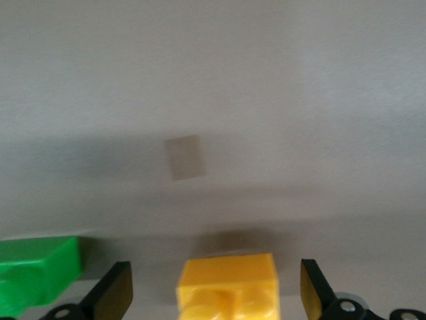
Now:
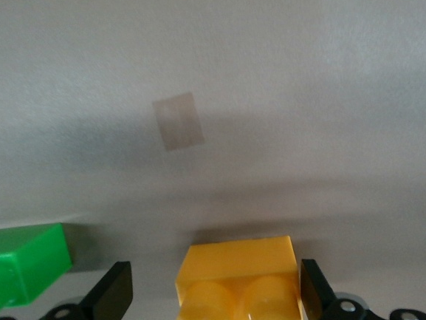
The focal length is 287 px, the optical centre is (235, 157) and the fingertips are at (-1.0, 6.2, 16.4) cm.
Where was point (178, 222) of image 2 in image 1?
[180, 235]
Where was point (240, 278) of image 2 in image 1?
[230, 287]
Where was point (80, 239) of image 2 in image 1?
[92, 250]
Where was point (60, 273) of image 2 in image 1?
[73, 279]
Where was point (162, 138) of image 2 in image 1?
[171, 169]
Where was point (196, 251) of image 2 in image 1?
[193, 264]
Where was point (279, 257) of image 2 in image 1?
[261, 271]
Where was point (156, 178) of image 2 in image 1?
[163, 200]
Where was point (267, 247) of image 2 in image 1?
[252, 263]
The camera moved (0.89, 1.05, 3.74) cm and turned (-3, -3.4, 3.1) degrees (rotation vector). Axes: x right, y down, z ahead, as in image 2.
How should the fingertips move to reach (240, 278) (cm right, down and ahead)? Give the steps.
Same point in image 1: (230, 287)
Lens distortion: small
Corrected for the turn = (230, 287) rotated by (3, 3.4, -3.1) degrees = (253, 269)
Shift in x = 253 - 240 = 13 px
Pixels from centre = 253 - 235 = 18 px
Depth = (focal length * move right - pixels from centre * move ahead) / shift = (287 * 0.89 - 18 * 3.74) / 13 = (255.43 - 67.32) / 13 = 188.11 / 13 = 14.5 cm
Right of the camera = (x - centre x) * depth / focal length = (240 - 235) * 14.5 / 287 = 0.3 cm
Down from the camera = (y - centre y) * depth / focal length = (278 - 157) * 14.5 / 287 = 6.1 cm
Offset = (right, down, depth) - fingertips = (0.3, 6.1, 14.5) - (-1.0, 6.2, 16.4) = (1.3, -0.1, -1.9) cm
If I closed now, would that point be between the fingertips? yes
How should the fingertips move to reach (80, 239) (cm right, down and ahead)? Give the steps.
Same point in image 1: (92, 250)
Lens distortion: small
Corrected for the turn = (92, 250) rotated by (3, 3.4, -3.1) degrees = (119, 238)
Shift in x = 119 - 80 = 39 px
Pixels from centre = 119 - 235 = -116 px
Depth = (focal length * move right - pixels from centre * move ahead) / shift = (287 * 0.89 - (-116) * 3.74) / 39 = (255.43 - (-433.84)) / 39 = 689.27 / 39 = 17.7 cm
Right of the camera = (x - centre x) * depth / focal length = (80 - 235) * 17.7 / 287 = -9.6 cm
Down from the camera = (y - centre y) * depth / focal length = (239 - 157) * 17.7 / 287 = 5.1 cm
Offset = (right, down, depth) - fingertips = (-9.6, 5.1, 17.7) - (-1.0, 6.2, 16.4) = (-8.6, -1.1, 1.3) cm
If I closed now, would that point be between the fingertips? no
